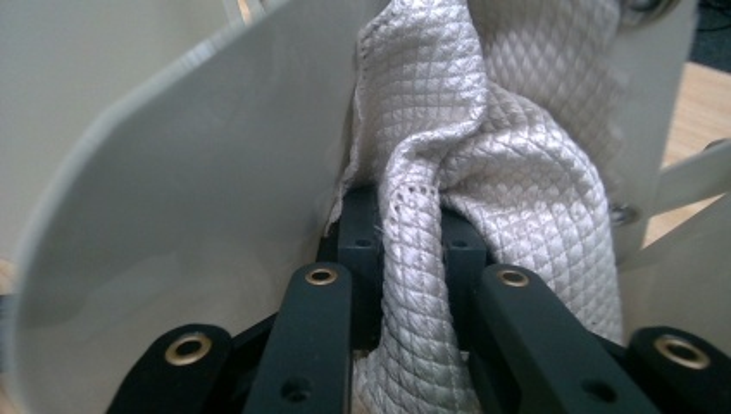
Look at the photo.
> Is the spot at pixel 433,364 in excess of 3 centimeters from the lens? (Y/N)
Y.
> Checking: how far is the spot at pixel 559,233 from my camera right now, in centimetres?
The z-distance from the camera to the spot at pixel 559,233 is 8.3 centimeters.
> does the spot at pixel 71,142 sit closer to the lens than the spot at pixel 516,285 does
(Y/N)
N.
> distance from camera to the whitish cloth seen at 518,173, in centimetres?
In camera coordinates, the whitish cloth seen at 518,173 has a depth of 8.5 centimeters.
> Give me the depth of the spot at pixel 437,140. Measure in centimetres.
In camera coordinates, the spot at pixel 437,140 has a depth of 8.3 centimeters.
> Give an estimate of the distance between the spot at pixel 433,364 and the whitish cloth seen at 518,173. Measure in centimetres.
A string stretched from the spot at pixel 433,364 to the whitish cloth seen at 518,173 would measure 4.6 centimeters.
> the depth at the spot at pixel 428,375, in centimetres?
From where the picture was taken, the spot at pixel 428,375 is about 7.2 centimeters away.
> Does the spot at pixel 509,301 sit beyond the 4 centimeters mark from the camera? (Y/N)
Y.
